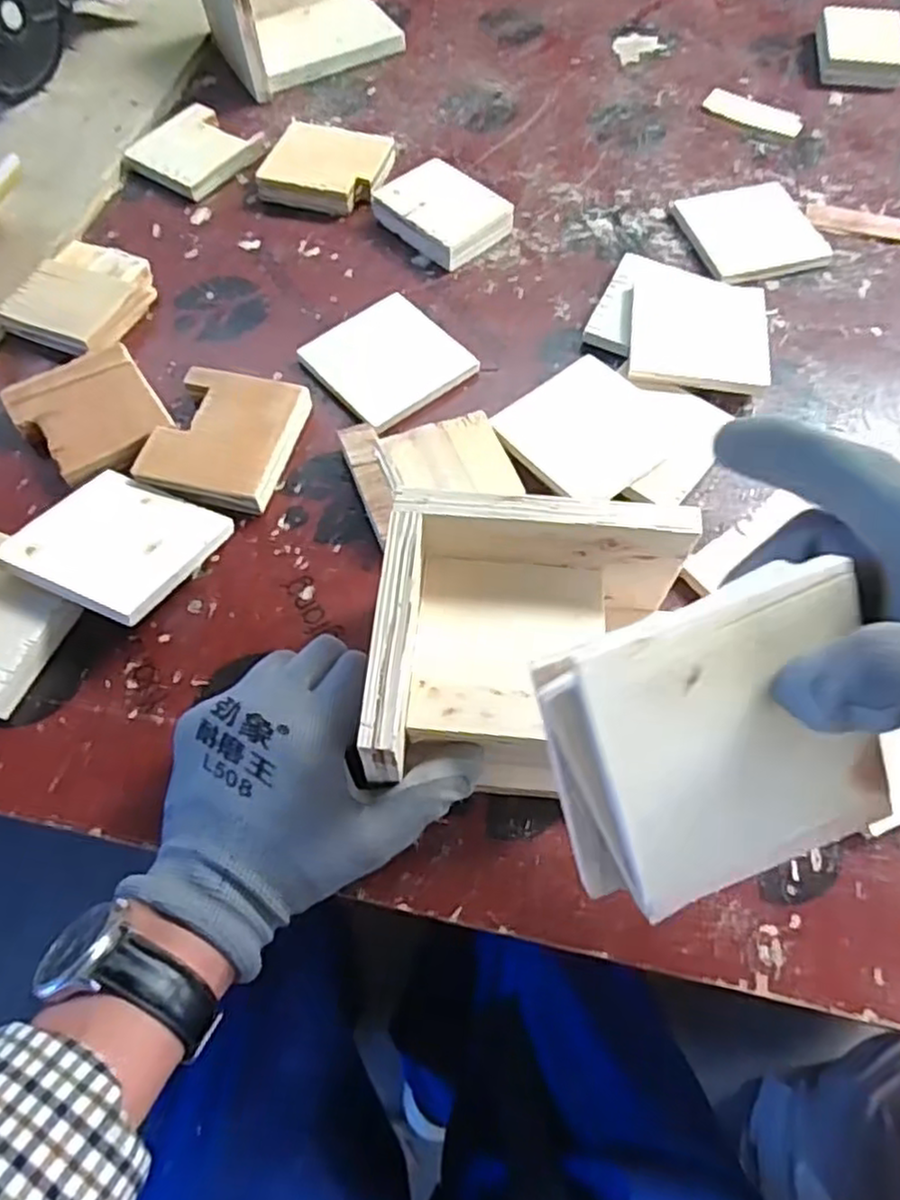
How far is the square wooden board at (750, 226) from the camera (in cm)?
56.3
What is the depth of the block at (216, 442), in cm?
46.1
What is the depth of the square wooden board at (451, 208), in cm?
56.7
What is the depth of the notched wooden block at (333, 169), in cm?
59.3
